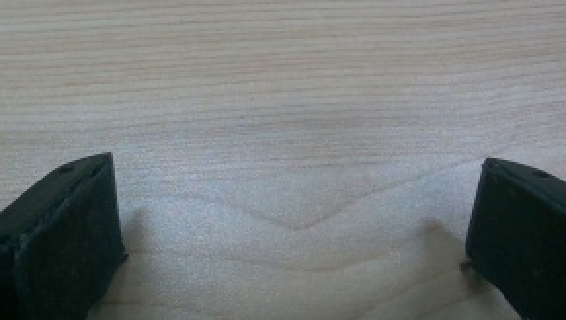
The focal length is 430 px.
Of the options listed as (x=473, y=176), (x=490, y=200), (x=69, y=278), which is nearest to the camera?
(x=69, y=278)

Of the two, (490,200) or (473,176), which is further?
(473,176)

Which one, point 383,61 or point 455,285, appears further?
point 383,61

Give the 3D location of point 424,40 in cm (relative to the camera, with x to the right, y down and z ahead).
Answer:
(4.2, -3.6, 13.1)

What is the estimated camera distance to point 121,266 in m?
0.09

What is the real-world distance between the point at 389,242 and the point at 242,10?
82mm

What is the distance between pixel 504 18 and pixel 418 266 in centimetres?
8.7

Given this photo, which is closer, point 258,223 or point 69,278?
point 69,278

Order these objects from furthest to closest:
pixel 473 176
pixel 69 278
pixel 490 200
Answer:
pixel 473 176
pixel 490 200
pixel 69 278

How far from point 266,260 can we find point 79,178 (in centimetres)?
4.5

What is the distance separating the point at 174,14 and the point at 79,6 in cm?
3.0

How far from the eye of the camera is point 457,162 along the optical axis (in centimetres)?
11.3

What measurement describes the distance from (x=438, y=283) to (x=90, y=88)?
103 millimetres

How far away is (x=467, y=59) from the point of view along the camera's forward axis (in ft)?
0.42

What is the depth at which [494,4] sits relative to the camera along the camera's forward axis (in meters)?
0.14

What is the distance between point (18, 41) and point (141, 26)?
3.7 cm

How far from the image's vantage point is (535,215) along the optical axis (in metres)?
0.08

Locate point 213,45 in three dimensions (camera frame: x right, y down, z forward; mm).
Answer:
(-21, -34, 125)

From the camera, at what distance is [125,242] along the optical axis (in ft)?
0.32

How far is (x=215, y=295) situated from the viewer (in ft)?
0.30

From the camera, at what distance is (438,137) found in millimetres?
116

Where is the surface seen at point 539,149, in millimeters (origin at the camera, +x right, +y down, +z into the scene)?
(68, -3, 116)

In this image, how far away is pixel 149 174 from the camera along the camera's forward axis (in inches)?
4.14
